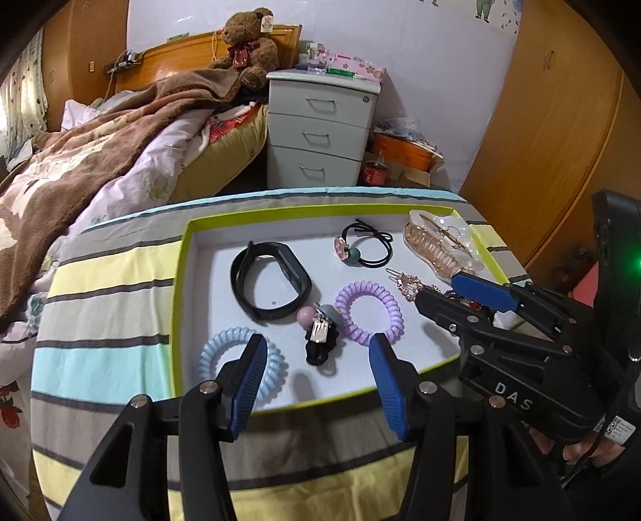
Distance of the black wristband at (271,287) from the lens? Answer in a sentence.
The distance from the camera to the black wristband at (271,287) is 18.8 cm.
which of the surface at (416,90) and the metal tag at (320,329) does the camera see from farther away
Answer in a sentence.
Depth comparison of the surface at (416,90) and the metal tag at (320,329): the farther is the surface at (416,90).
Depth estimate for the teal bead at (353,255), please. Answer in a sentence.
Relative to the camera, the teal bead at (353,255) sits at a depth of 20.6 cm.
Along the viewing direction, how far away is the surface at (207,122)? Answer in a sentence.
Looking through the camera, the surface at (207,122) is about 63.5 cm away.
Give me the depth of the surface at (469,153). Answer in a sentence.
Relative to the camera, the surface at (469,153) sits at a depth of 106.4 cm.
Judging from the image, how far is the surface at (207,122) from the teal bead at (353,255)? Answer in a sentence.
The direct distance between the surface at (207,122) and the teal bead at (353,255) works out to 75.3 cm.
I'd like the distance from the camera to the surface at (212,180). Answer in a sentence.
The surface at (212,180) has a depth from the camera of 66.5 cm.
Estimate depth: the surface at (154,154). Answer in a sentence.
The surface at (154,154) appears at a camera distance of 41.2 cm.
